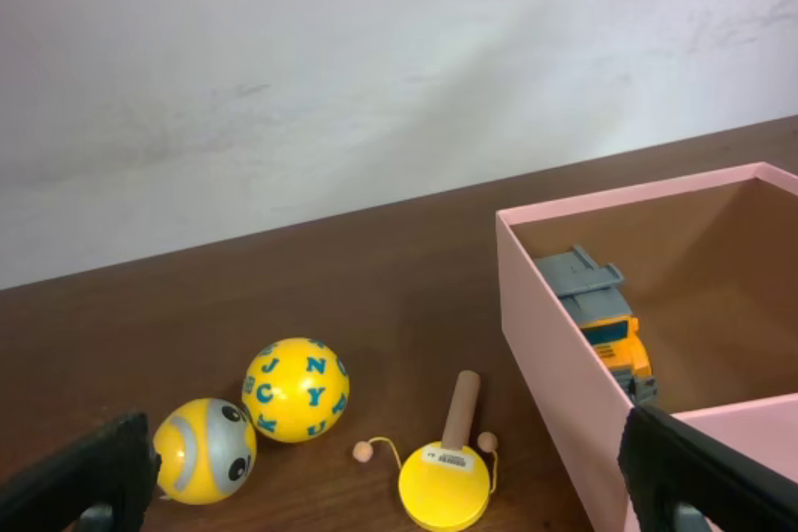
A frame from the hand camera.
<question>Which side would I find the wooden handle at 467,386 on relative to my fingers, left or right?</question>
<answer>Pretty sure it's right.</answer>
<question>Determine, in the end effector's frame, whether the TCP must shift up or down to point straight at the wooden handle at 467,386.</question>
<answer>Shift down.</answer>
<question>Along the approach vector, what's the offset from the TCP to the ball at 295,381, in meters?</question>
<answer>Roughly 0.151 m ahead of the tips.</answer>
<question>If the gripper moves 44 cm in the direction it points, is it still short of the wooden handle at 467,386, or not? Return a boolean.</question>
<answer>False</answer>
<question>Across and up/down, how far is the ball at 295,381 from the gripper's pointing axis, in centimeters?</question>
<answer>You'd move 5.6 cm to the left and 11.4 cm down.</answer>
